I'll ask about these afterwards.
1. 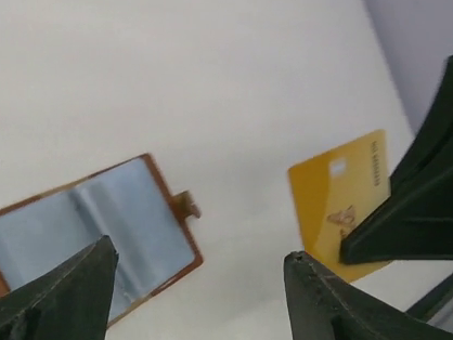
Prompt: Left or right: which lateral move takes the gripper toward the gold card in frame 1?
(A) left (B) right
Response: B

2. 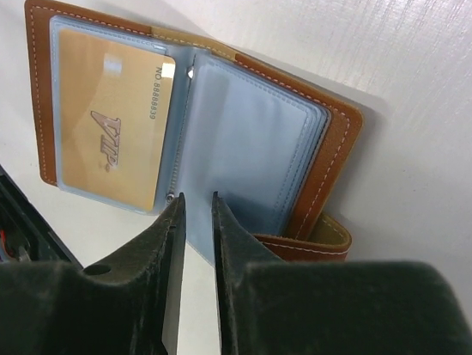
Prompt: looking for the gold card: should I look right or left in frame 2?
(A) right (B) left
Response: B

